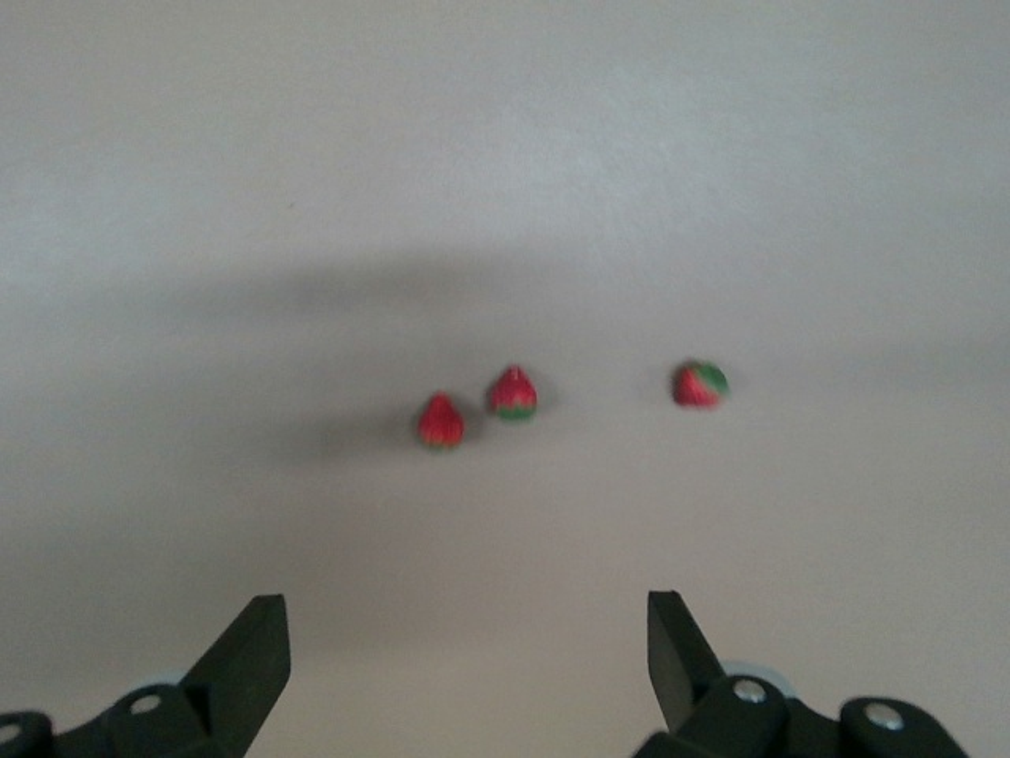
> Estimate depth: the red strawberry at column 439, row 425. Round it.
42 centimeters.
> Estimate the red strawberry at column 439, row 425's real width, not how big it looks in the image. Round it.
3 centimeters.
